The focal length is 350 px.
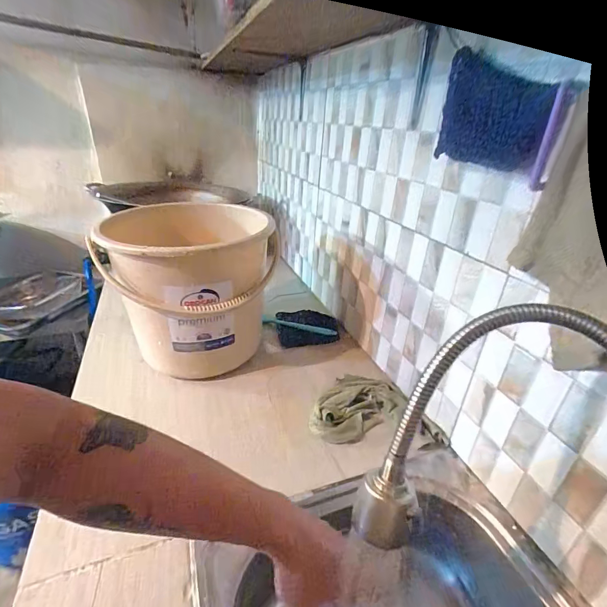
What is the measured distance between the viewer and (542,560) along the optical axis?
431 millimetres

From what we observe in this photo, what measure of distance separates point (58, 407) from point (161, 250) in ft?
0.970

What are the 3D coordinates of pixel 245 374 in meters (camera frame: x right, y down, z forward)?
(-0.119, 0.144, 0.720)

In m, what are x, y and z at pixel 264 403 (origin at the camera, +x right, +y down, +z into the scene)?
(-0.070, 0.183, 0.643)

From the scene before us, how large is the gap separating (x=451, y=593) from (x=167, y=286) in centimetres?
63.6

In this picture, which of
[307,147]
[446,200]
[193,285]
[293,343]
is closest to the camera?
[446,200]

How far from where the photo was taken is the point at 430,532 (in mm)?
517

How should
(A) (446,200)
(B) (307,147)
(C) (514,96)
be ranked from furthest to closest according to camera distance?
(B) (307,147) > (A) (446,200) > (C) (514,96)

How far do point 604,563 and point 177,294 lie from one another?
25.06 inches

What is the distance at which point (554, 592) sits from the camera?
0.412 metres

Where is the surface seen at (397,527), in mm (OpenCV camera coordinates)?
(76, 182, 285)

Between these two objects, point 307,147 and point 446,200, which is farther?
point 307,147

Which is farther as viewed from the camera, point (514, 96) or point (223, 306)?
point (223, 306)

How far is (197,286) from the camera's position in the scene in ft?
1.908

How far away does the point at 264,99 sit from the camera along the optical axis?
1073 mm

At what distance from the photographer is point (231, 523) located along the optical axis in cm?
30.7

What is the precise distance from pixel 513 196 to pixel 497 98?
106 mm

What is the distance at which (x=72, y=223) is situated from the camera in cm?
127.3

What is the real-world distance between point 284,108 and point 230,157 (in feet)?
0.900

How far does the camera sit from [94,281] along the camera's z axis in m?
1.137

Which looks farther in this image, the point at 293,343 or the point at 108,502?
the point at 293,343

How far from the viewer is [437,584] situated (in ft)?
1.726

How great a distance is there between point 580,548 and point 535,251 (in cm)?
33.1
